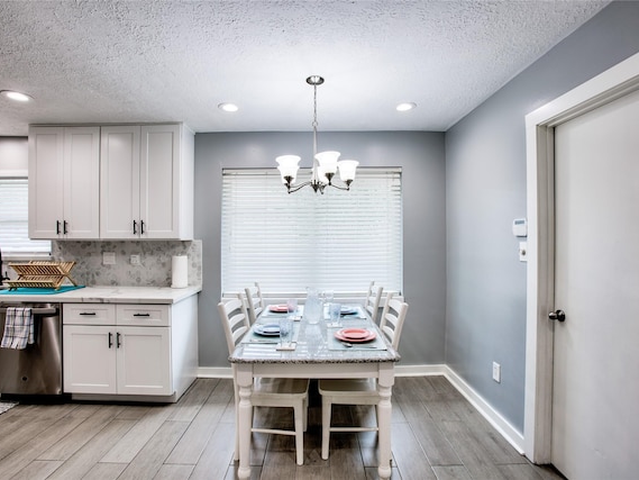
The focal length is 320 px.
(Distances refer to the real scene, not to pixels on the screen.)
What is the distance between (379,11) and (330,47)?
361 millimetres

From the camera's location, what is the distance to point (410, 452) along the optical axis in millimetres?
2084

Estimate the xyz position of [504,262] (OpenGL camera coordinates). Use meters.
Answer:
(1.35, -0.16, -2.34)

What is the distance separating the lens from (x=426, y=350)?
3.32 m

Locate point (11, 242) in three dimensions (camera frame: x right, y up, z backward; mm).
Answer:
(-3292, -24, -3369)

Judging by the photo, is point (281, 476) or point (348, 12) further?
point (281, 476)

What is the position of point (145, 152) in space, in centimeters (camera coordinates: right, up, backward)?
(-165, 83, -299)

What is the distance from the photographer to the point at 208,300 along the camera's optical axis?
3.30 m

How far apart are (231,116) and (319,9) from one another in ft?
5.12

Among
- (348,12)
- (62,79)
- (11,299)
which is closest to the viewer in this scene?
(348,12)

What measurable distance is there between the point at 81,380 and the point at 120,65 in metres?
2.50

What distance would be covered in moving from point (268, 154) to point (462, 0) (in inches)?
85.3

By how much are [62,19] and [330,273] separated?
272cm

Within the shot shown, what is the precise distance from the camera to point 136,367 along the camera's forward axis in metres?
2.66

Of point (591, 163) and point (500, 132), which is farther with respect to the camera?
point (500, 132)

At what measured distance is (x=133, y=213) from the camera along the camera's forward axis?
9.84ft

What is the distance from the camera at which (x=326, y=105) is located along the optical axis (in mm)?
2655

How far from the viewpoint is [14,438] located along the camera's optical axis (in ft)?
7.21

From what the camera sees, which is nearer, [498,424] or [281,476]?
[281,476]

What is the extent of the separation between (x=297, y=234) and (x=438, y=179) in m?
1.59

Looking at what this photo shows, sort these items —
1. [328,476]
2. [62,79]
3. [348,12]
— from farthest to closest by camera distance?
[62,79] > [328,476] > [348,12]

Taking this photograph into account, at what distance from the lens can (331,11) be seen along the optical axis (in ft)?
5.11

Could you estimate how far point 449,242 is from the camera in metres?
3.27
